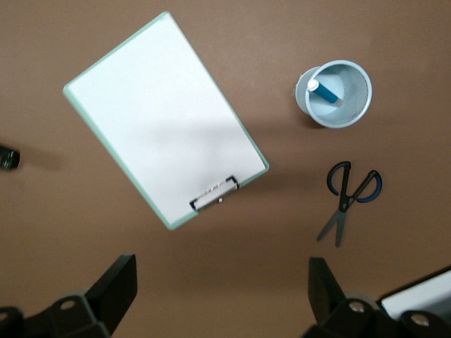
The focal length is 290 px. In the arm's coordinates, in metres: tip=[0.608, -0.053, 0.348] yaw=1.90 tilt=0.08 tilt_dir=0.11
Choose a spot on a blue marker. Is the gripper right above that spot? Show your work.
Blue marker: at (326, 92)
Spot straight below the gripper: (239, 152)
Gap right in the picture ≈ 0.123 m
Gap up in the picture ≈ 0.098 m
Picture right, in the arm's axes = (cos(yaw), sin(yaw)) = (cos(1.90), sin(1.90)) = (-0.323, 0.946)
Picture up, in the arm's axes = (-sin(yaw), cos(yaw)) = (-0.946, -0.323)
Move = gap right × picture right + gap up × picture up = 0.123 × (-0.323, 0.946) + 0.098 × (-0.946, -0.323) = (-0.132, 0.085) m
Target = tip + move = (0.608, -0.053) + (-0.132, 0.085) = (0.476, 0.032) m
Length of the move = √((-0.132)² + 0.085²) = 0.157 m
Lined up (within 0.02 m)? 0.157 ≥ 0.02, so no
